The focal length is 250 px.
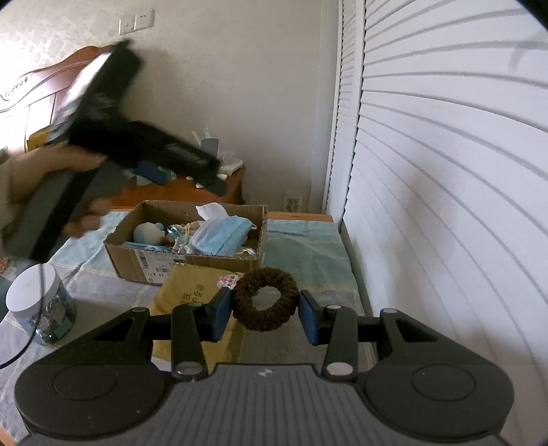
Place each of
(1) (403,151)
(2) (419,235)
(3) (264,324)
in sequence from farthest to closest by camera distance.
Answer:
(1) (403,151) → (2) (419,235) → (3) (264,324)

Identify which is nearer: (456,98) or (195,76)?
(456,98)

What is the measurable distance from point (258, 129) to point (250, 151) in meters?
0.096

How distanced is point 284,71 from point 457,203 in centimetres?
87.9

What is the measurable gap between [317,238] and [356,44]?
0.391m

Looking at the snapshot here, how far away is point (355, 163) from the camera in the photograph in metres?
0.457

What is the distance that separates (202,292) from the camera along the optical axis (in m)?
0.257

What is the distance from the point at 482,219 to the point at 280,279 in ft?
0.467

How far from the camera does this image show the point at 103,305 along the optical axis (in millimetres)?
303

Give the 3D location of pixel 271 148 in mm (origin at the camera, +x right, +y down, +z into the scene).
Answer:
(22, -346, 971)

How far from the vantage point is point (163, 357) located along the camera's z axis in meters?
0.188

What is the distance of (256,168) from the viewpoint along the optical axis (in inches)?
40.16

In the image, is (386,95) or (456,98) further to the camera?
(386,95)

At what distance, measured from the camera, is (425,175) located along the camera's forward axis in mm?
205

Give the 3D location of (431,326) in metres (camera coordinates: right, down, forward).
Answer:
(0.141, 0.077, 0.174)

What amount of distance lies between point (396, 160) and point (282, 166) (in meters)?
0.766

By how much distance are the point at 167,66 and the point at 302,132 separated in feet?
2.017

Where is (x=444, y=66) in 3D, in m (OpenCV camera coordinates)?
(0.155, -0.147, 0.142)

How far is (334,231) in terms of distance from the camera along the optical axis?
47.3 cm

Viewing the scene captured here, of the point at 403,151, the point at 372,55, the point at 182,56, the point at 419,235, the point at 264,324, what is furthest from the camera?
the point at 182,56

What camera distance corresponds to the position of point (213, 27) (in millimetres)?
715

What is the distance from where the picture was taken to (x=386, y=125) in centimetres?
29.6

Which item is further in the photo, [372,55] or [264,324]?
[372,55]
